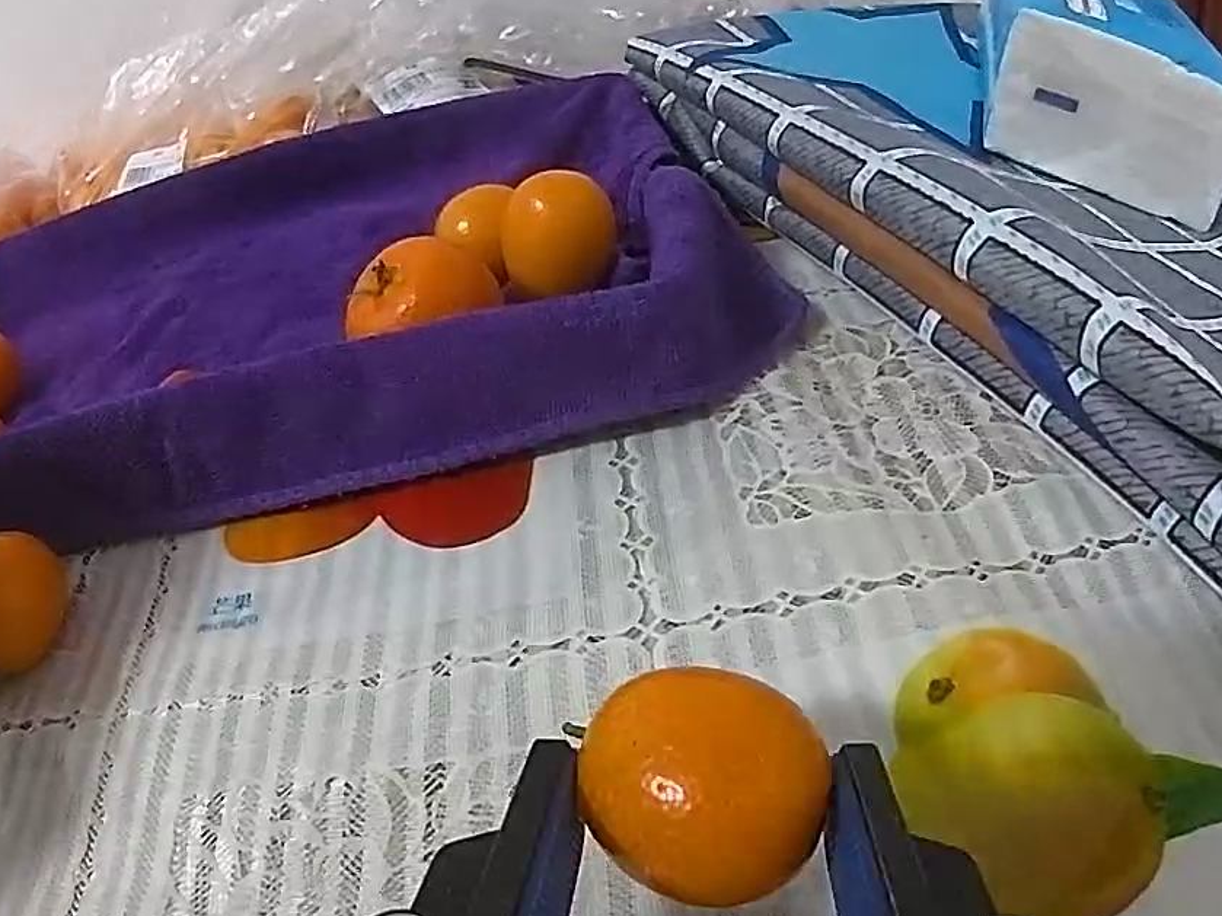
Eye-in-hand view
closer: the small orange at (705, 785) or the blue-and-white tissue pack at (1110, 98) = The small orange
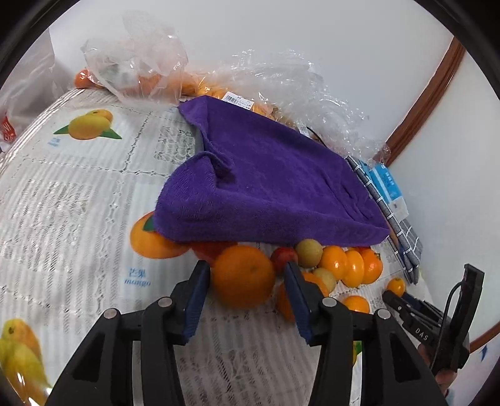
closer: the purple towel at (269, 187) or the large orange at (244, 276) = The large orange
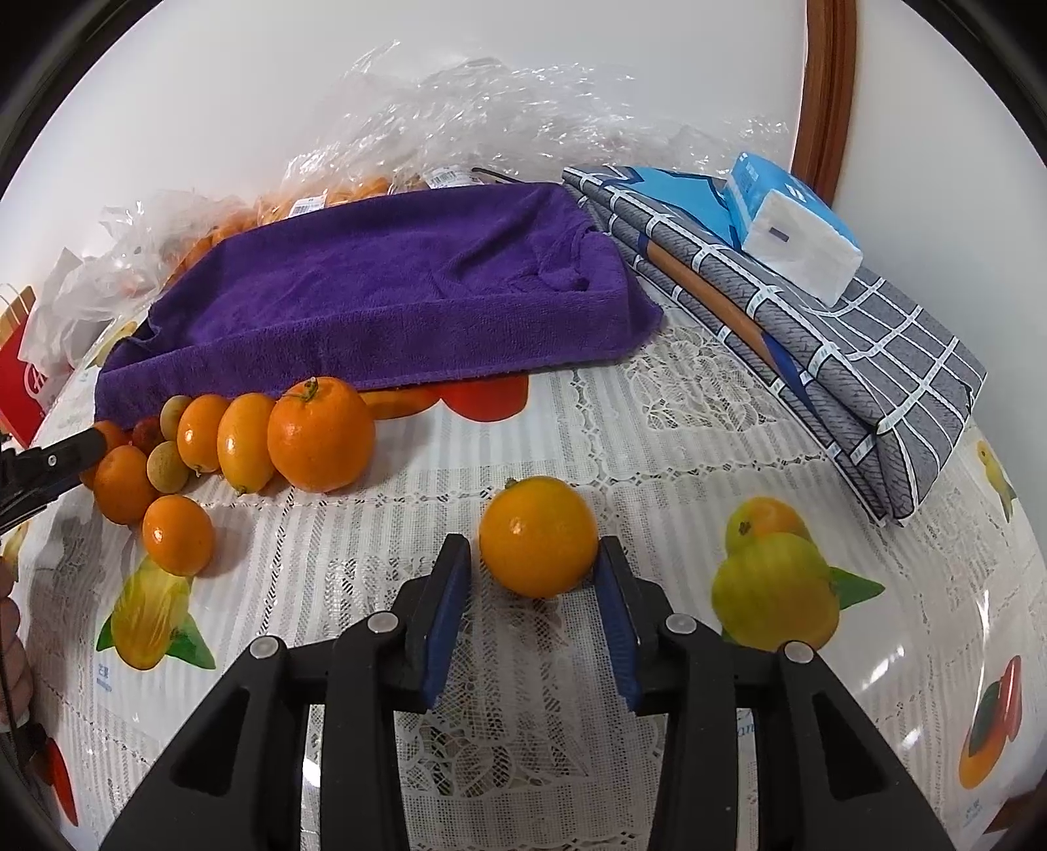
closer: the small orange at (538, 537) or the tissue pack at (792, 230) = The small orange
